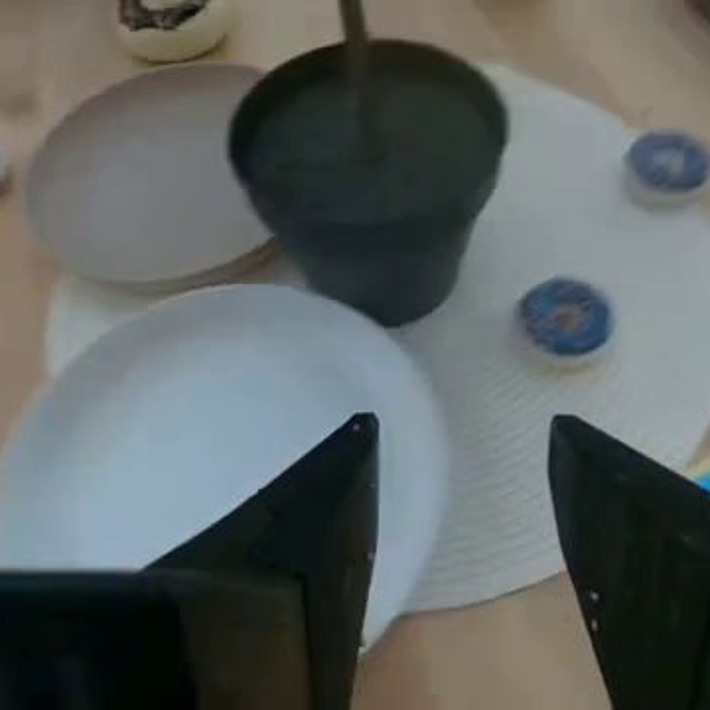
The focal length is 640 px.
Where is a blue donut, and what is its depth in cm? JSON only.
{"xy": [669, 158], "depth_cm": 37.0}
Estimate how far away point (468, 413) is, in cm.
30.8
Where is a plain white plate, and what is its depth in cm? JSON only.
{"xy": [210, 391], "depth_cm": 31.7}
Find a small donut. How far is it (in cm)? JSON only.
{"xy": [565, 318], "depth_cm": 31.5}
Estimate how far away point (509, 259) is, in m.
0.357
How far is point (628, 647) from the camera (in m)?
0.075
